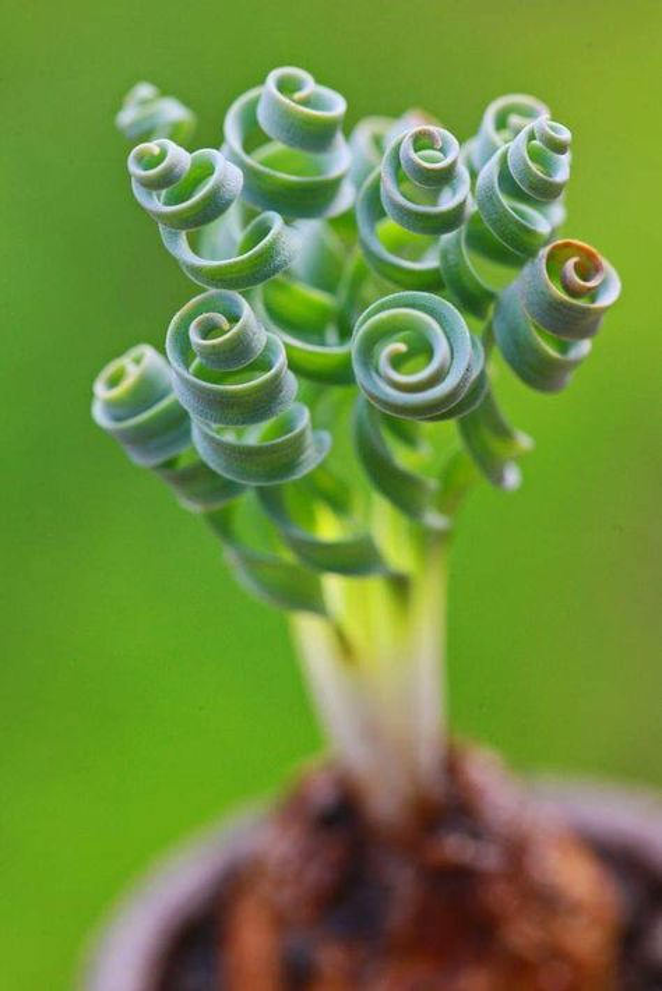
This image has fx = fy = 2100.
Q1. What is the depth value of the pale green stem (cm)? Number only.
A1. 20.9

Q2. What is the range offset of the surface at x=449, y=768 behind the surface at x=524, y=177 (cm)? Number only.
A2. 5.3

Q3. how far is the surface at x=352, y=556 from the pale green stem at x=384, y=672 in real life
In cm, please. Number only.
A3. 2.3

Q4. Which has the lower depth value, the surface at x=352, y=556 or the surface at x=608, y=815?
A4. surface at x=352, y=556

